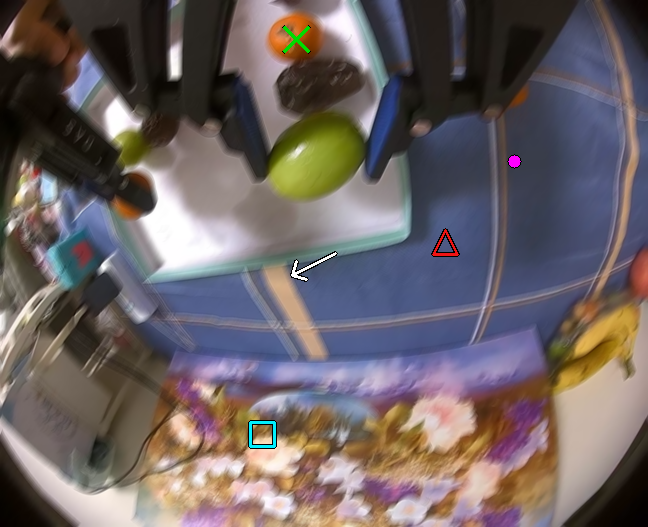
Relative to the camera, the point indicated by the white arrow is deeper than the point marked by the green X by 11.9 centimeters.
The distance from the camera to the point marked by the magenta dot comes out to 14.7 centimeters.
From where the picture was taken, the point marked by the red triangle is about 19.2 centimeters away.
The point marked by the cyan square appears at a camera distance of 24.0 centimeters.
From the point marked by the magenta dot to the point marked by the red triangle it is 9.4 centimeters.
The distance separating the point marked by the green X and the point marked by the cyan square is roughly 39.3 centimeters.
